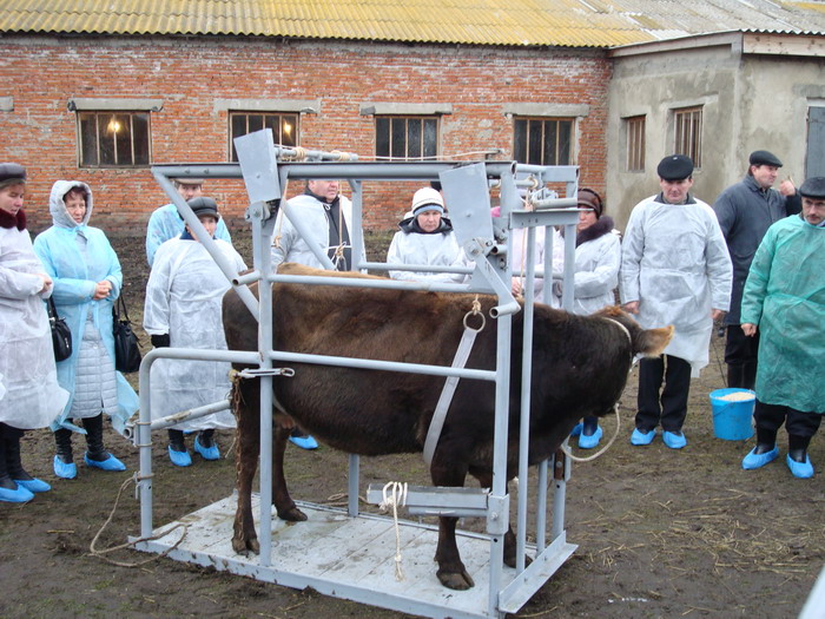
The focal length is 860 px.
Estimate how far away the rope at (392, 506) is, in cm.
336.3
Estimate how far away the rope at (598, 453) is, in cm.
389.9
